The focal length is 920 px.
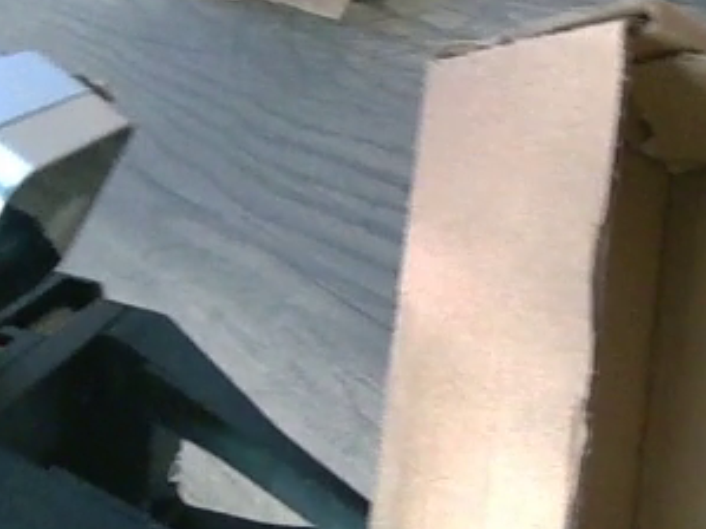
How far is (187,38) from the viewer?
43.8cm

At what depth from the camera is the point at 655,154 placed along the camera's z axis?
223 millimetres

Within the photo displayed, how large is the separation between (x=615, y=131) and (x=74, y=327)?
0.410ft

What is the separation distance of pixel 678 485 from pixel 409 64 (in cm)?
17.7

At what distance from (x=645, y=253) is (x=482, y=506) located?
0.302 ft

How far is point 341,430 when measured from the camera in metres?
0.323

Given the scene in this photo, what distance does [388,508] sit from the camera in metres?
0.178

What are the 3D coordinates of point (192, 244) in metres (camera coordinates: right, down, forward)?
(-0.069, -0.009, 0.407)

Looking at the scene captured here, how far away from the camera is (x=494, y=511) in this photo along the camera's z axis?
0.526ft

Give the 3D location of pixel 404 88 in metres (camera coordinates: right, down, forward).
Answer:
(0.019, -0.062, 0.329)

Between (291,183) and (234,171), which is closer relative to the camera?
(291,183)

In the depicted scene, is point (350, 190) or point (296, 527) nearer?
point (296, 527)

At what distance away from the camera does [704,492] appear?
21.2 centimetres

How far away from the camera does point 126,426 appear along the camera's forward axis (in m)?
0.213

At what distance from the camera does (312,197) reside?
1.163 feet

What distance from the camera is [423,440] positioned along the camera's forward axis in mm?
174

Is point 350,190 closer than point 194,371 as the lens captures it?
No

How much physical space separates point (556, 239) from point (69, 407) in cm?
11.1

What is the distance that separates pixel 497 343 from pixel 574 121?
0.042 meters

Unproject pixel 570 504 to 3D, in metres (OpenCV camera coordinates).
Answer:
(0.036, 0.040, 0.150)

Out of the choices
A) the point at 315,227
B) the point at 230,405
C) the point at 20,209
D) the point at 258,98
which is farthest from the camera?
the point at 258,98

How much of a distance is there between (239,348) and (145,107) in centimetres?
15.0

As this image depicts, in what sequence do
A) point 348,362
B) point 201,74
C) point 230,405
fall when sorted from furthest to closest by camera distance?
point 201,74, point 348,362, point 230,405
